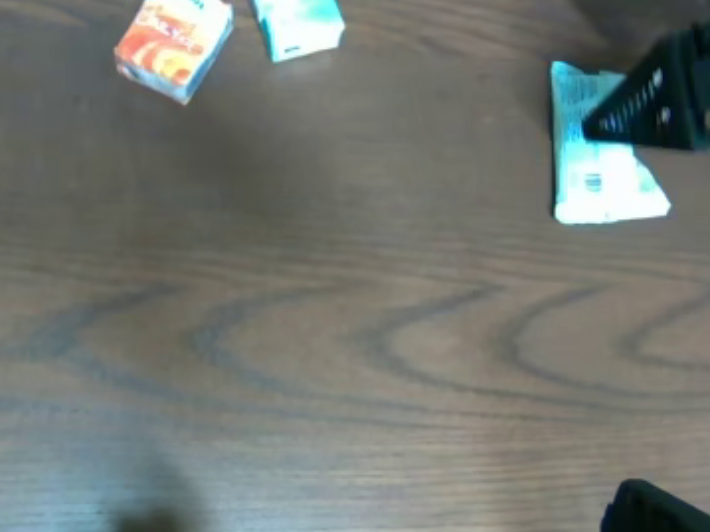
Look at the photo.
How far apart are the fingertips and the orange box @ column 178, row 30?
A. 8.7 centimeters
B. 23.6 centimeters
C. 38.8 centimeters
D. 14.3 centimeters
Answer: C
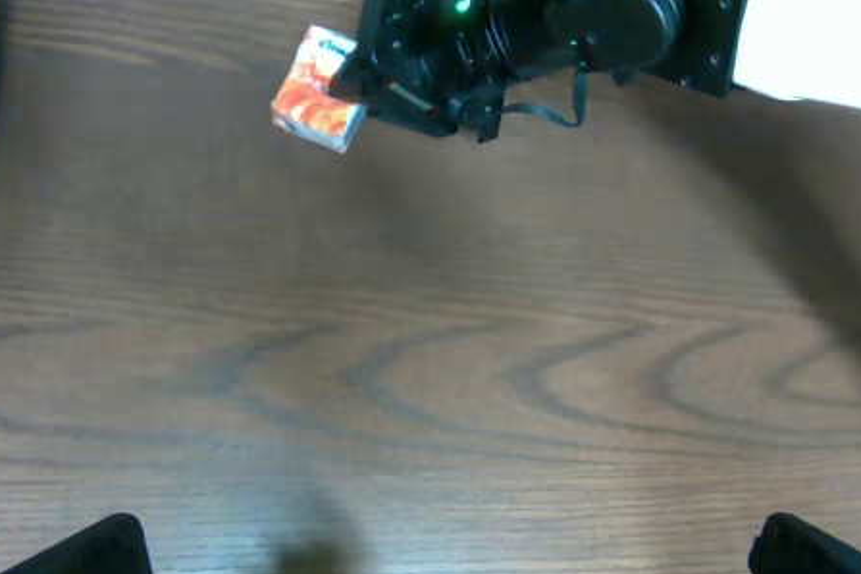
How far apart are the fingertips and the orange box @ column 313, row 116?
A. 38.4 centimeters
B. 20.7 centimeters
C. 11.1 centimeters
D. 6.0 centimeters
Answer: A
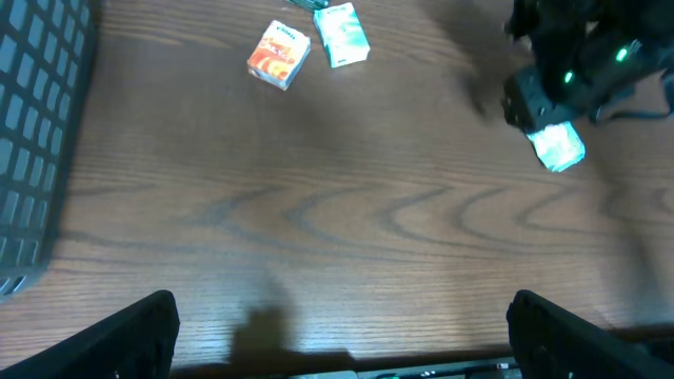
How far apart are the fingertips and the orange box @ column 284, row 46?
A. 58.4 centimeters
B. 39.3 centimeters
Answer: B
